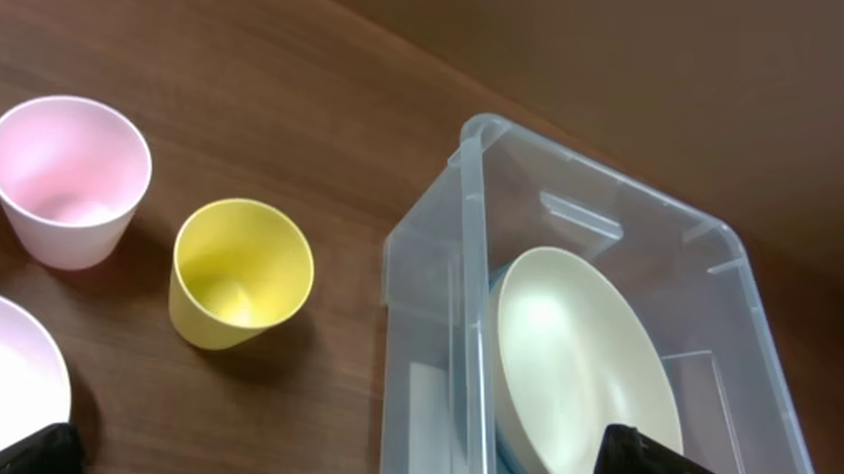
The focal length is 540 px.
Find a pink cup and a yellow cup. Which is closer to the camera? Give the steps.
Pink cup: pixel (68, 154), depth ≈ 31.1 cm
Yellow cup: pixel (240, 283), depth ≈ 36.2 cm
Compare the depths: 31.1 < 36.2
Closer to the camera: pink cup
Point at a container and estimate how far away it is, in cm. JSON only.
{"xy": [519, 195], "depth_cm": 40.4}
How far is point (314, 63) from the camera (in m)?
0.494
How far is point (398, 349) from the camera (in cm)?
39.3
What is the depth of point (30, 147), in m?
0.290
